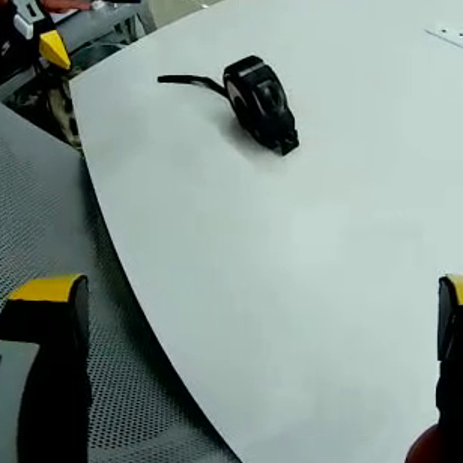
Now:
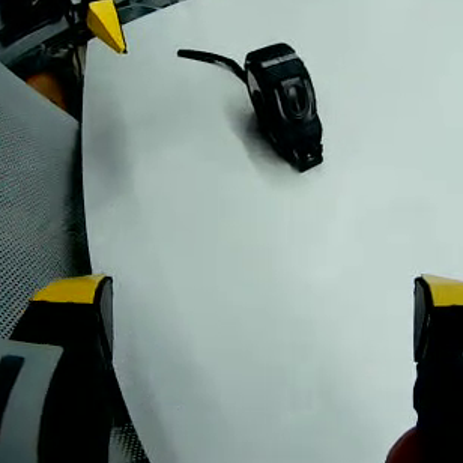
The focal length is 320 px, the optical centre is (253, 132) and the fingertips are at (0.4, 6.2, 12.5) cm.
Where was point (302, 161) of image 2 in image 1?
[283, 146]
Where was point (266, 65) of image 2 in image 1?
[243, 74]
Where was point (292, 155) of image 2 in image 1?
[274, 143]
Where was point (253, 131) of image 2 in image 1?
[236, 131]
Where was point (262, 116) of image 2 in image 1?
[243, 118]
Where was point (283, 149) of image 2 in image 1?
[265, 140]
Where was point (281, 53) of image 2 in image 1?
[253, 63]
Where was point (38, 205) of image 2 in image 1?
[61, 221]
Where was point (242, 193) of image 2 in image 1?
[238, 180]
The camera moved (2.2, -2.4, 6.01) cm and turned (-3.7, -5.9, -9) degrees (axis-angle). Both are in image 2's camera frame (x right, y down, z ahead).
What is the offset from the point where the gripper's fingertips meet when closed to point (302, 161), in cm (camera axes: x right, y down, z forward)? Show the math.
Match in image 1: (283, 146)
Lens distortion: small
Without the rotation = (283, 146) rotated by (3.7, 5.9, 9) degrees = (316, 133)
Parallax in y = 133 - 161 = -28 px
Pixels from centre = 133 - 132 = 1 px
Depth = (focal length * move down - pixels from centre * move ahead) / parallax = (320 * (-2.4) - 1 * 6.01) / (-28) = (-768 - 6.01) / (-28) = -774.01 / (-28) = 27.6 cm
Right of the camera = (x - centre x) * depth / focal length = (302 - 253) * 27.6 / 320 = 4.2 cm
Down from the camera = (y - centre y) * depth / focal length = (161 - 132) * 27.6 / 320 = 2.5 cm
From the fingertips = (right, down, depth) - fingertips = (4.2, 2.5, 27.6) - (0.4, 6.2, 12.5) = (3.8, -3.7, 15.1) cm
Between the fingers? no
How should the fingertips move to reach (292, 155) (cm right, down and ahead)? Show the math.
Match in image 1: (274, 143)
Lens distortion: small
Without the rotation = (274, 143) rotated by (3.7, 5.9, 9) degrees = (307, 128)
Parallax in y = 128 - 155 = -27 px
Pixels from centre = 128 - 132 = -4 px
Depth = (focal length * move down - pixels from centre * move ahead) / parallax = (320 * (-2.4) - (-4) * 6.01) / (-27) = (-768 - (-24.04)) / (-27) = -743.96 / (-27) = 27.6 cm
Right of the camera = (x - centre x) * depth / focal length = (292 - 253) * 27.6 / 320 = 3.4 cm
Down from the camera = (y - centre y) * depth / focal length = (155 - 132) * 27.6 / 320 = 2.0 cm
From the fingertips = (right, down, depth) - fingertips = (3.4, 2.0, 27.6) - (0.4, 6.2, 12.5) = (3.0, -4.2, 15.1) cm
Between the fingers? no
